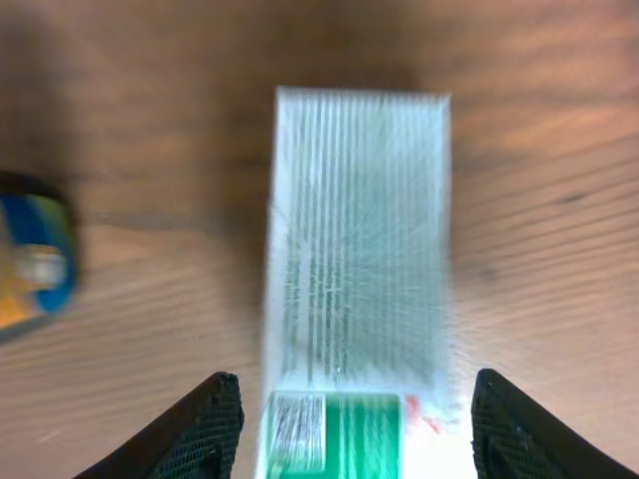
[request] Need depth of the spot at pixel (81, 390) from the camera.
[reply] Roughly 162 millimetres.
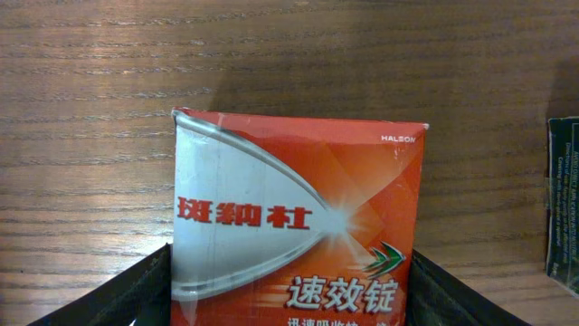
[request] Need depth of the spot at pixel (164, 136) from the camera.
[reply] Roughly 110 millimetres.
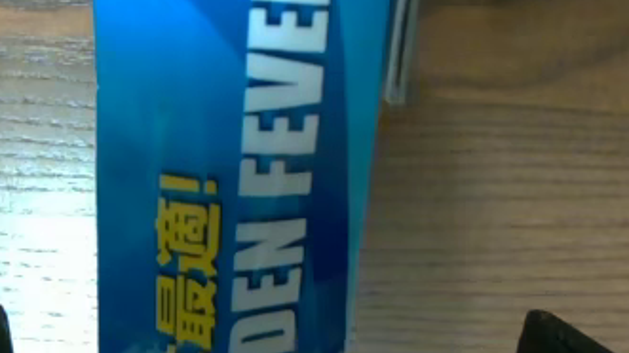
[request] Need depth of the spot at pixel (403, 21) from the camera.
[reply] Roughly 145 millimetres.
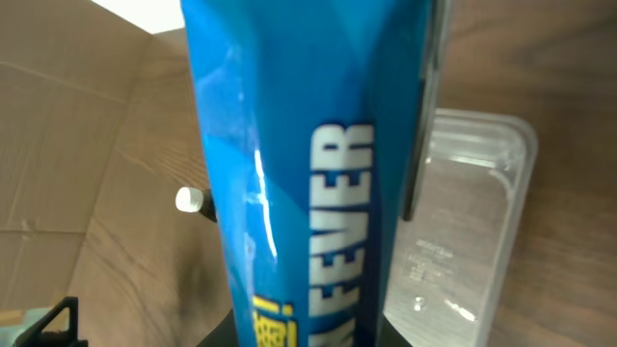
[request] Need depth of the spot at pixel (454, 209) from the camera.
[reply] Roughly 299 millimetres.
